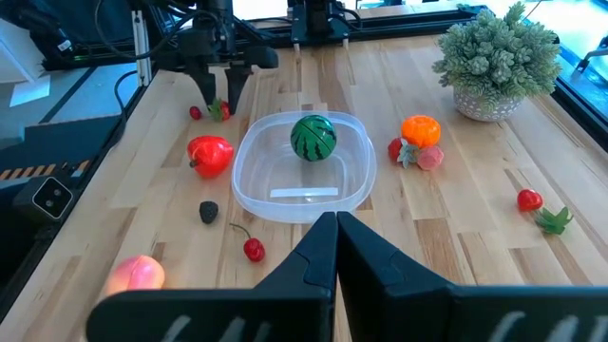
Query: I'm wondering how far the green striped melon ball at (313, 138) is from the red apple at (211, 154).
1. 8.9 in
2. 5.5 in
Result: 2.
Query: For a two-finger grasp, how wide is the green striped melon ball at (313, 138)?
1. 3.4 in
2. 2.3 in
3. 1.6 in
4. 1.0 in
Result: 2.
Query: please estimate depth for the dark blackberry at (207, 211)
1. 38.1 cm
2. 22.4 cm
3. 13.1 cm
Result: 1.
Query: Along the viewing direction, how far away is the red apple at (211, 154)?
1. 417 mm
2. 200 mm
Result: 1.
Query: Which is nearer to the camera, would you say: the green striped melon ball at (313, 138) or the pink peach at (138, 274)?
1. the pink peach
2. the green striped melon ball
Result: 1.
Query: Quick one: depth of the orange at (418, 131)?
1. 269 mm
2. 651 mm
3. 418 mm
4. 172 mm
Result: 3.
